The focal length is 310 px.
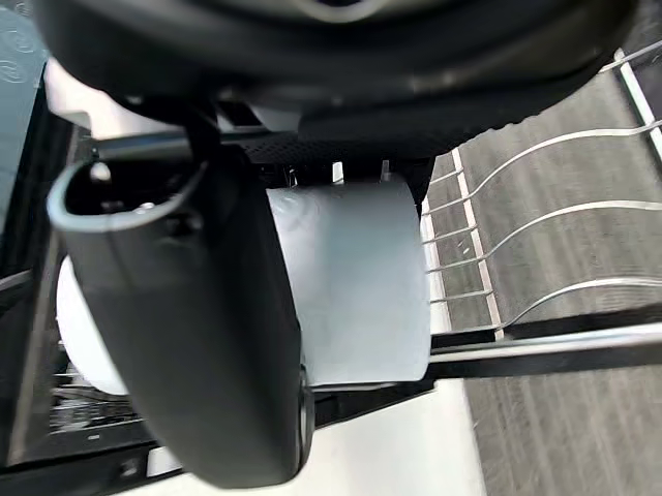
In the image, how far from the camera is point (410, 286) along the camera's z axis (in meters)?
0.09

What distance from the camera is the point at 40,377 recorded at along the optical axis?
161mm

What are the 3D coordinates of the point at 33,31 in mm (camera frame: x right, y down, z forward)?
(-189, -138, 187)

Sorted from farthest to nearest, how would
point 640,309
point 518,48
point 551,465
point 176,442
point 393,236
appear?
1. point 551,465
2. point 640,309
3. point 393,236
4. point 176,442
5. point 518,48

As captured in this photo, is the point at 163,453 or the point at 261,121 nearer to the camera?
the point at 261,121

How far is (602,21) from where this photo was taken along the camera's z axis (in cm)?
4.0

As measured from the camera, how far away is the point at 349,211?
0.09 meters

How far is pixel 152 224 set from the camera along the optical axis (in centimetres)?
4.3

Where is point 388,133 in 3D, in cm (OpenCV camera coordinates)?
(1.0, -2.2, 5.8)

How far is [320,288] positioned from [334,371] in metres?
0.03

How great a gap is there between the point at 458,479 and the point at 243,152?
59.0 centimetres

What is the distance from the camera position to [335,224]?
0.09 meters

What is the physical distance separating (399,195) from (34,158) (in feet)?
0.70

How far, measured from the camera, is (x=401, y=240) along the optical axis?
9.0cm

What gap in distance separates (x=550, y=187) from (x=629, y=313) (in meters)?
0.48

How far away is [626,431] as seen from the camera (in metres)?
0.42

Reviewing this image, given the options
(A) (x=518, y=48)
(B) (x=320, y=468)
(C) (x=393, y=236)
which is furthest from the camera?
(B) (x=320, y=468)

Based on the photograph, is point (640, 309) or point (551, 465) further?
point (551, 465)

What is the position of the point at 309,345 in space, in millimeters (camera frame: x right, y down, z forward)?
(-8, 27, 90)

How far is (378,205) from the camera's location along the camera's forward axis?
9.3 centimetres

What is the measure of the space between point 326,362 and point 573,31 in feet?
0.28

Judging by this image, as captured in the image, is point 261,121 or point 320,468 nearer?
point 261,121

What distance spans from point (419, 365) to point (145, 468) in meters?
0.19
